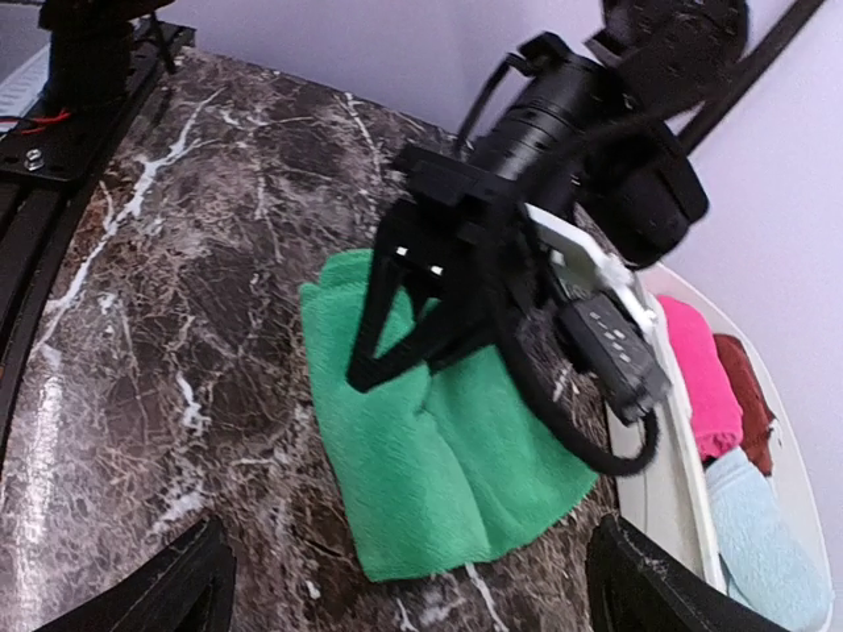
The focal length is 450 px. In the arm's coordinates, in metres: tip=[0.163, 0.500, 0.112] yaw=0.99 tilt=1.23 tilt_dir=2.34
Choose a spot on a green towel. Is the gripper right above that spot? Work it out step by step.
Green towel: pixel (452, 477)
Where the gripper would land: (285, 584)
Gap right in the picture ≈ 0.049 m
Gap up in the picture ≈ 0.043 m
Picture right, in the arm's axes = (cos(yaw), sin(yaw)) = (cos(0.99), sin(0.99)) = (0.549, 0.836)
Picture up, in the arm's axes = (-sin(yaw), cos(yaw)) = (-0.836, 0.549)
Move = gap right * picture right + gap up * picture up = 0.049 * (0.549, 0.836) + 0.043 * (-0.836, 0.549) = (-0.009, 0.065) m
Goal = tip + move = (0.163, 0.500) + (-0.009, 0.065) = (0.154, 0.565) m
Length of the move = sqrt((-0.009)^2 + 0.065^2) = 0.066 m
Lined up (within 0.02 m)? 0.066 >= 0.02, so no
